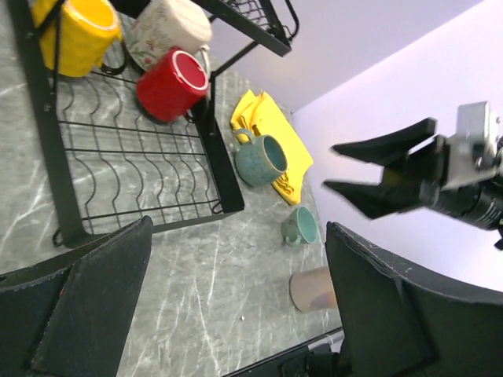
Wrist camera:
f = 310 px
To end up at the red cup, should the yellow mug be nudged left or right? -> Right
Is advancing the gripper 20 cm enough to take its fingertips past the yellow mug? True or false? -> False
